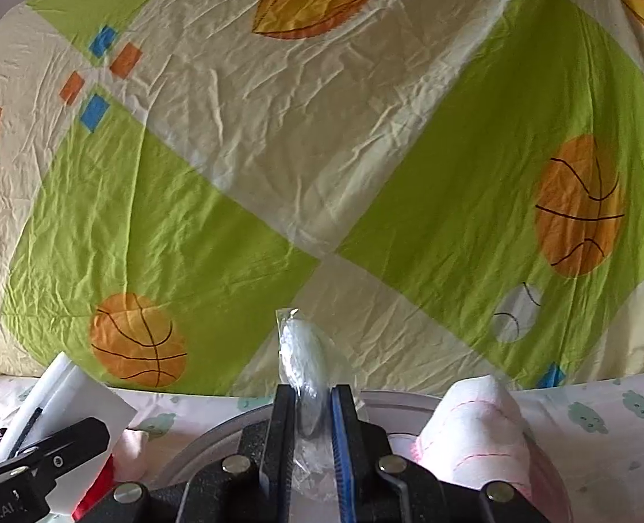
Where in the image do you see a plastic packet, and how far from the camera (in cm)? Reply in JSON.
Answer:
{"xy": [306, 386], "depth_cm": 11.6}

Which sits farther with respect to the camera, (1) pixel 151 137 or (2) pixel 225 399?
(2) pixel 225 399

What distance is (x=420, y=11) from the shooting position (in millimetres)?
294

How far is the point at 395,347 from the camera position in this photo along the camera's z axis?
0.388 m

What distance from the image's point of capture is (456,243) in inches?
14.06

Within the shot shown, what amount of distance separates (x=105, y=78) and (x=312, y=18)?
0.821 feet

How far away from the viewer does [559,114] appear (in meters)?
0.308

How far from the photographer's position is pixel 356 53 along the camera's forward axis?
0.309m

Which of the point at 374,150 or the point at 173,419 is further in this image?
the point at 173,419

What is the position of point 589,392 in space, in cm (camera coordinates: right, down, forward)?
(33.7, 14.9, 32.5)

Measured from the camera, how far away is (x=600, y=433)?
25.0 cm

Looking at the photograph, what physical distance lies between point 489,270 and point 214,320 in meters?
0.311

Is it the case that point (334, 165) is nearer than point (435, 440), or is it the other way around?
point (435, 440)

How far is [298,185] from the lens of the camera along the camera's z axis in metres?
0.340

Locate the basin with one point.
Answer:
(214,426)

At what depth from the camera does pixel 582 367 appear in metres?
0.349

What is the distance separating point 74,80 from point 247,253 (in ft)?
1.106

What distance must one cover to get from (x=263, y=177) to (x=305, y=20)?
177 mm

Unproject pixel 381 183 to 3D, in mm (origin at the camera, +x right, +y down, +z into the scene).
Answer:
(58, -76, 334)
